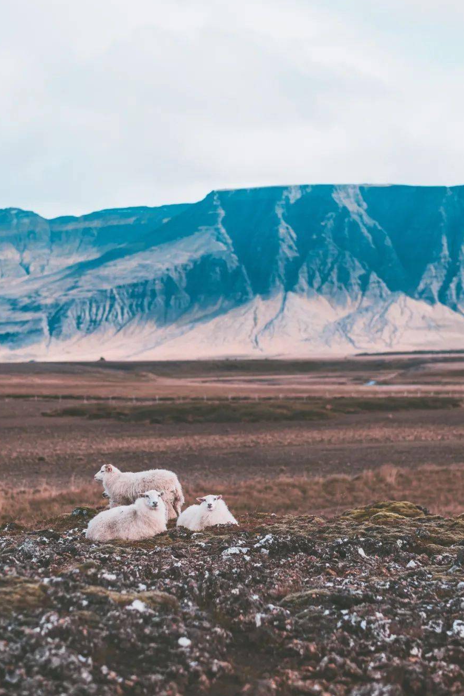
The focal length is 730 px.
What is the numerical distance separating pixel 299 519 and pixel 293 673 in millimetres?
7298

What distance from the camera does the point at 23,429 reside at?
51267 millimetres

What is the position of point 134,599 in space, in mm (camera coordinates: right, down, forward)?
(-959, 2483, 7126)

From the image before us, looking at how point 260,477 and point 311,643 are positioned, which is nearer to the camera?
point 311,643

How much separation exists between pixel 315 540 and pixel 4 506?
47.1 ft

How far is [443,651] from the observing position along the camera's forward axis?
22.1ft

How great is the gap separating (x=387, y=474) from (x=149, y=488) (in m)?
15.5

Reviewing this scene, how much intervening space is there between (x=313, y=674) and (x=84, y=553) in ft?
13.5

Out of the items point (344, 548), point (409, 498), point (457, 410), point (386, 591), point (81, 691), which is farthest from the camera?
point (457, 410)

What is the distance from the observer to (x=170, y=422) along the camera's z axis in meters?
56.4

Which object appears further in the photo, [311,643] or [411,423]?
[411,423]

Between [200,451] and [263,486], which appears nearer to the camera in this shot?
[263,486]

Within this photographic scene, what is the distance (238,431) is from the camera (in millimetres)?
50911

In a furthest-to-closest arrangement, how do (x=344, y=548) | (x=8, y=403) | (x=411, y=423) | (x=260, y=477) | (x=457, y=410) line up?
(x=8, y=403)
(x=457, y=410)
(x=411, y=423)
(x=260, y=477)
(x=344, y=548)

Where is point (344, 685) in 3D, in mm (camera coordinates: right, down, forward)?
(948, 2865, 6169)

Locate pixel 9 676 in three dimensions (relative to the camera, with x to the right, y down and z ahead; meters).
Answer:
(-1.78, 2.63, 5.76)

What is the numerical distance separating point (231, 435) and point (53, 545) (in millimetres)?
38135

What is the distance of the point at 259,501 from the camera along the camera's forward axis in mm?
23567

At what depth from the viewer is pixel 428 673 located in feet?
20.8

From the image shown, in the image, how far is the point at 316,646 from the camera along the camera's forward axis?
22.1ft

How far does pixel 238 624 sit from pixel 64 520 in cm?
904

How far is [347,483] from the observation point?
2745 cm

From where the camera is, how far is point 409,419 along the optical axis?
57741mm
